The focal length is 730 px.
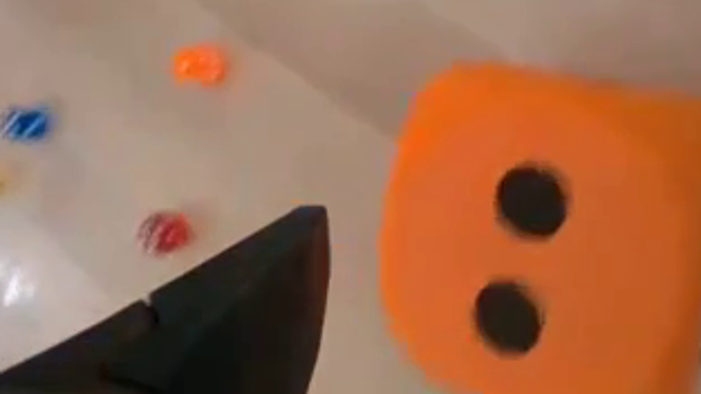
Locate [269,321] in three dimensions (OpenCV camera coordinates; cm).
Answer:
(-0.9, 1.4, 8.7)

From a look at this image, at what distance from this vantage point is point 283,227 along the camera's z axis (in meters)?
0.102

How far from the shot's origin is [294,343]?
9.6 cm

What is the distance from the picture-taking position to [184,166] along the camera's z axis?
32.9 centimetres

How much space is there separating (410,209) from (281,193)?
0.128 m

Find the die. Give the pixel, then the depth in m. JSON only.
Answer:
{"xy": [554, 265], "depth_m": 0.162}

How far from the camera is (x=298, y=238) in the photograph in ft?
0.318

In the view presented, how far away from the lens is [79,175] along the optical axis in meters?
0.368

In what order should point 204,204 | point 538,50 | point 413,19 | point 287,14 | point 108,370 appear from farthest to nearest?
1. point 204,204
2. point 287,14
3. point 413,19
4. point 538,50
5. point 108,370

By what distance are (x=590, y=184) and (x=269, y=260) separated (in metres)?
0.091

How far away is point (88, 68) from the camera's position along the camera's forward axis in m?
0.356

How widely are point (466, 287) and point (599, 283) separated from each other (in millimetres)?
32

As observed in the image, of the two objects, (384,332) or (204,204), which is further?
(204,204)

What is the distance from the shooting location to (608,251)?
0.508 ft

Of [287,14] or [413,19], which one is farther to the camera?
[287,14]

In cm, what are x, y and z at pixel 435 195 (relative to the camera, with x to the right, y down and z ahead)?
(2.1, 0.0, 17.6)

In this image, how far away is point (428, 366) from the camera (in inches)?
7.23

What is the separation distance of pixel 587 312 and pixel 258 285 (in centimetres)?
9.9
